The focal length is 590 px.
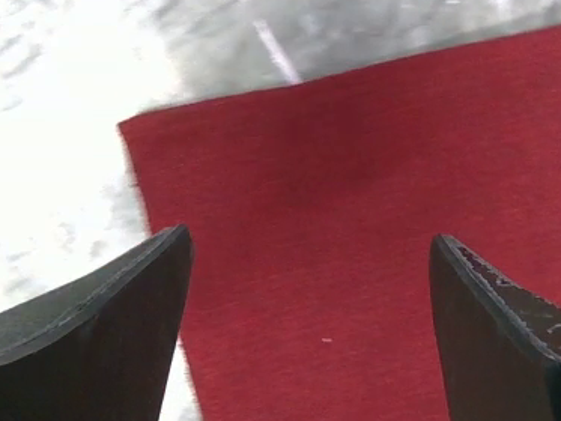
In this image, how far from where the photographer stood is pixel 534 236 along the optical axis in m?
0.237

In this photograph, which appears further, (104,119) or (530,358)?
(104,119)

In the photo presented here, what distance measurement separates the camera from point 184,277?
0.489ft

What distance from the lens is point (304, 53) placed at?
21.6 cm

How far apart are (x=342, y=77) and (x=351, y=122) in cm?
1.7

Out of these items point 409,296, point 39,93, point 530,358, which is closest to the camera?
point 530,358

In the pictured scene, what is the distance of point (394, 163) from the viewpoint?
227 mm

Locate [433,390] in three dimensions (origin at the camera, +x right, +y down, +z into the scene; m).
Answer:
(0.065, 0.076, 0.250)

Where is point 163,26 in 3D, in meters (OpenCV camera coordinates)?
(-0.041, -0.066, 0.210)

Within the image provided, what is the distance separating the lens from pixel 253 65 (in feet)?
0.708

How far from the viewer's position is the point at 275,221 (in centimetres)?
22.7

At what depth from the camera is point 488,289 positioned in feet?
0.331

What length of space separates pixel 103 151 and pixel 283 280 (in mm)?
83

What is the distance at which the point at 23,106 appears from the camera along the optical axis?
0.693 feet

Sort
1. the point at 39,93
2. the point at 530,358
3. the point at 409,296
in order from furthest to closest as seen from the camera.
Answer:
the point at 409,296 > the point at 39,93 > the point at 530,358

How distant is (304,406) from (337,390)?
0.015 m

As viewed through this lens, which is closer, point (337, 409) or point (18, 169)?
point (18, 169)

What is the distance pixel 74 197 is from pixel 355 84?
0.111 metres

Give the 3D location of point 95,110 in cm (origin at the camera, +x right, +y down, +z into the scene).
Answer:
(-6.6, -3.6, 21.4)

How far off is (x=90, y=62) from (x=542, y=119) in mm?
172

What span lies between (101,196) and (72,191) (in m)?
0.010

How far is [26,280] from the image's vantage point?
225 mm
